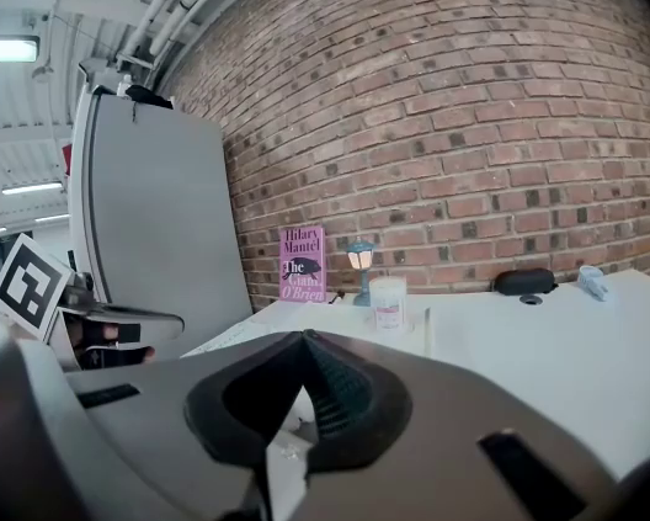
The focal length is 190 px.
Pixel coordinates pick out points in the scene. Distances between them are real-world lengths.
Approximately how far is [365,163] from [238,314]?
722 millimetres

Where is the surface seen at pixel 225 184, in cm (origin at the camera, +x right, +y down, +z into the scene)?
(-39.9, -30.7, 64.7)

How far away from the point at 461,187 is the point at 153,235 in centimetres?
86.5

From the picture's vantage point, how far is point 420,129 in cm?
40.3

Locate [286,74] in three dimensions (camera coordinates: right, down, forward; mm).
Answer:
(-126, -693, 489)

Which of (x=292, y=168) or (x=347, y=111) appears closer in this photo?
(x=347, y=111)

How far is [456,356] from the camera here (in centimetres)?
27.9

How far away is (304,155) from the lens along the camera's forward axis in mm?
558

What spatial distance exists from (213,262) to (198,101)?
3.287ft

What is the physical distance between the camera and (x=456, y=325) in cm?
35.5

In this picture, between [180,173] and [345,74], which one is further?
[180,173]

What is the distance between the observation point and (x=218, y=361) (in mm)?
70

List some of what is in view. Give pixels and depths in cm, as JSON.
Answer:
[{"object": "jar", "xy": [388, 301], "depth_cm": 24.6}]

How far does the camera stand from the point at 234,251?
696mm

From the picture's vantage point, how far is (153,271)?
41.4 cm

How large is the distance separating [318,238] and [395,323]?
1.250 ft

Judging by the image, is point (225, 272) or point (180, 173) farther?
point (225, 272)

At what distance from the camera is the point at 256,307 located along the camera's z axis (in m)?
0.857
